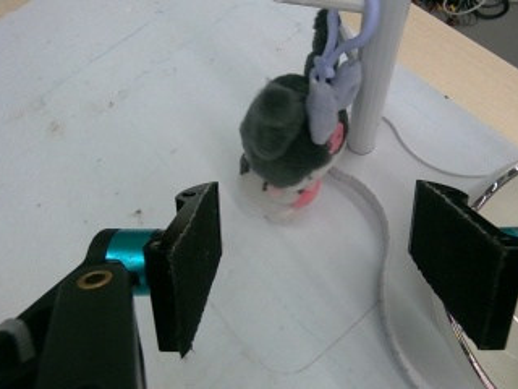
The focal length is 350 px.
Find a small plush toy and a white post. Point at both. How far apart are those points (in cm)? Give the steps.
Small plush toy: pixel (295, 123), depth: about 17.5 cm
White post: pixel (379, 52), depth: about 18.3 cm
Offset across the image: about 5.9 cm
Depth offset = 18.3 - 17.5 = 0.8 cm
Straight-line distance = sqrt(offset across the image^2 + depth offset^2) = sqrt(5.9^2 + 0.8^2) = 6.0 cm
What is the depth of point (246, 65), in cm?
31.3
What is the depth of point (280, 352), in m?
0.22
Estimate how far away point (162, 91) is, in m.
0.31
